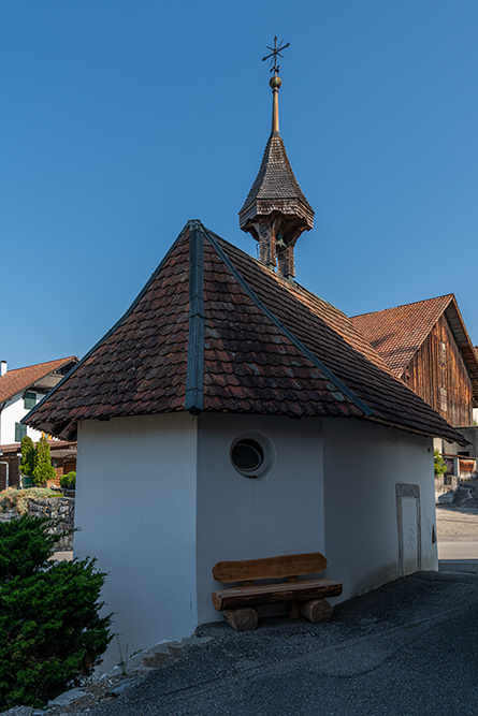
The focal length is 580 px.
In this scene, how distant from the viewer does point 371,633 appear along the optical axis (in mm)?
5965

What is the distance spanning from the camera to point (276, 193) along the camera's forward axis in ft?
40.8

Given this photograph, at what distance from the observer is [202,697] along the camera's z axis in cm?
436

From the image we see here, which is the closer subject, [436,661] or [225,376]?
[436,661]

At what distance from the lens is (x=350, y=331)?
12805 millimetres

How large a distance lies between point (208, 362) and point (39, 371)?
32301 mm

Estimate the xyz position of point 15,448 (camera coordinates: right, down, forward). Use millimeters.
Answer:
(-11611, 4689, 30203)

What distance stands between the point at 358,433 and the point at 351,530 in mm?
1325

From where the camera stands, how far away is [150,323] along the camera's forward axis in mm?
7820

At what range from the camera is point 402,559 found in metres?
9.34

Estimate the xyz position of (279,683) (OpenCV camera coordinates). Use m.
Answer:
(0.32, 2.57, 4.60)

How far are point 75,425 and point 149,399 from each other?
2763 millimetres

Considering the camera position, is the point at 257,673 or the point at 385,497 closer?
the point at 257,673

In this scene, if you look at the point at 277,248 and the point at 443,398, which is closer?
the point at 277,248

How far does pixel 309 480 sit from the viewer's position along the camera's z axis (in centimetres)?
707

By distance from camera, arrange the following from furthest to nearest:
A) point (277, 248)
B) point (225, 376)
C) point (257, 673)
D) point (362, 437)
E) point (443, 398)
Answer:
point (443, 398) > point (277, 248) > point (362, 437) > point (225, 376) > point (257, 673)

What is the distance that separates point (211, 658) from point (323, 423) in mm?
3105

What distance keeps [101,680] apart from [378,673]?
2292 millimetres

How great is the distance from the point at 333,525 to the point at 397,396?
10.5 ft

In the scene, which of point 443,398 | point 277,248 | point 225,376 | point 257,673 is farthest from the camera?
point 443,398

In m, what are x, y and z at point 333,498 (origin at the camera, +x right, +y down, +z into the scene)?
(1.18, 1.76, 7.28)

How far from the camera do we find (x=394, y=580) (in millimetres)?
8945

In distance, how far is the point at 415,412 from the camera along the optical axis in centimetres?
955
